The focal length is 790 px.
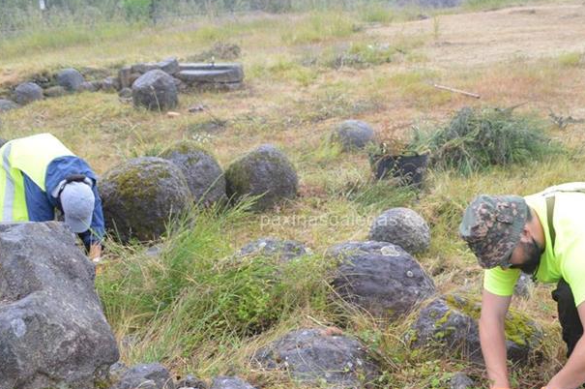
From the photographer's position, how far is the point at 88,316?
2.68 m

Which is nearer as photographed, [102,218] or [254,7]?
[102,218]

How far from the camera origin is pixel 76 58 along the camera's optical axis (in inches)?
709

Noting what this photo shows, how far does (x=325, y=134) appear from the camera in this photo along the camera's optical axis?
361 inches

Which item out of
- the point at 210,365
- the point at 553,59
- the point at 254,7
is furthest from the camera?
the point at 254,7

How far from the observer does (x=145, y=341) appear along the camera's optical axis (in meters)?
3.95

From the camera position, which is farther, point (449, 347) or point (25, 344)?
point (449, 347)

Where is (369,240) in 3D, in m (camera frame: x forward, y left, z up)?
(5.22, -0.52, -0.31)

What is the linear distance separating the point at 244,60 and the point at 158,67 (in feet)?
9.18

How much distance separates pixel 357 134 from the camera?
8452 mm

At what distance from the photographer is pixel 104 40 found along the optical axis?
832 inches

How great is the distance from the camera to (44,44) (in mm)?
20549

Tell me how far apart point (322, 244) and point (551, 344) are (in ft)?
6.61

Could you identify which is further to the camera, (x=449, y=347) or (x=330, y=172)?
(x=330, y=172)

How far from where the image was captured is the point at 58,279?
2.76m

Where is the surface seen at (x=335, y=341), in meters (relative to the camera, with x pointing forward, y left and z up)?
(3.77, -0.21, -0.71)

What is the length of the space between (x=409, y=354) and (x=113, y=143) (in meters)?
6.76

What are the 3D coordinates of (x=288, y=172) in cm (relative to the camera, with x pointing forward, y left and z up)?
(676, 3, 19)

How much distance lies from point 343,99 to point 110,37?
1168 cm

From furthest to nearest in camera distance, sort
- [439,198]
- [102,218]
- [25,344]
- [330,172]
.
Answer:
[330,172] → [439,198] → [102,218] → [25,344]

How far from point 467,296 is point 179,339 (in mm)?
1501

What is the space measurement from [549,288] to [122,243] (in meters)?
2.95

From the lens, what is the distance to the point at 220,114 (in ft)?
36.9
